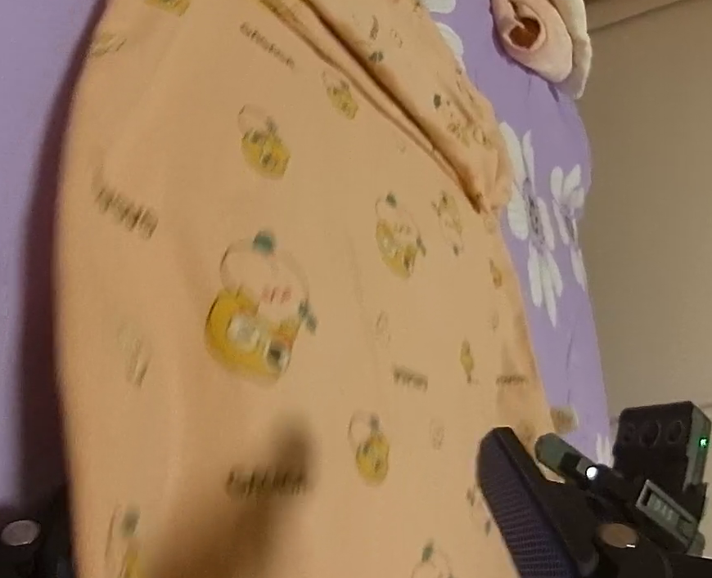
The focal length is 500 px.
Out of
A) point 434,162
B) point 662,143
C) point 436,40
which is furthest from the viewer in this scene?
point 662,143

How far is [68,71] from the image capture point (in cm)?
11.1

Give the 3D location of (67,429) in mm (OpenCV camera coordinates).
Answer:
(-59, 29, 89)

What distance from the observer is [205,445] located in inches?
4.55

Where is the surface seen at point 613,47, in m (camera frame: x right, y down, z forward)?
(0.867, -0.801, 1.385)

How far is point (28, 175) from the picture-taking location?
96 millimetres

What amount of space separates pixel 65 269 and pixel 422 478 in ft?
0.55

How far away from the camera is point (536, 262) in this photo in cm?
52.9

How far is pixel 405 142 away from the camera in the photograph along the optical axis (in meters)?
0.29

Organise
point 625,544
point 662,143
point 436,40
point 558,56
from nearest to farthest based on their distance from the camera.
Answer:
point 625,544, point 436,40, point 558,56, point 662,143

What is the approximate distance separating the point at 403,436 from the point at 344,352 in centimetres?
4.9

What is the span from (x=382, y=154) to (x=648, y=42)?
1604mm

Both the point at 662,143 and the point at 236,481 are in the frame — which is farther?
the point at 662,143

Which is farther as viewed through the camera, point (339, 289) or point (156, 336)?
point (339, 289)

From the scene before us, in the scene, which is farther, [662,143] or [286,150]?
[662,143]

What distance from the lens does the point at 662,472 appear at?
295 mm

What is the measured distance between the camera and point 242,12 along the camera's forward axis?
18.1cm

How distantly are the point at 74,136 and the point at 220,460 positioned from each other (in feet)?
0.29

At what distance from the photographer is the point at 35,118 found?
0.10 metres

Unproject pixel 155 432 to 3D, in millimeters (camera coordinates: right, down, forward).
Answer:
(-45, 33, 105)

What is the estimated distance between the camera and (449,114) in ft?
1.20

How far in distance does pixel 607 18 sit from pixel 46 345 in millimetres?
1829

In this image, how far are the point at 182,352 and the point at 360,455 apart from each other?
0.08m
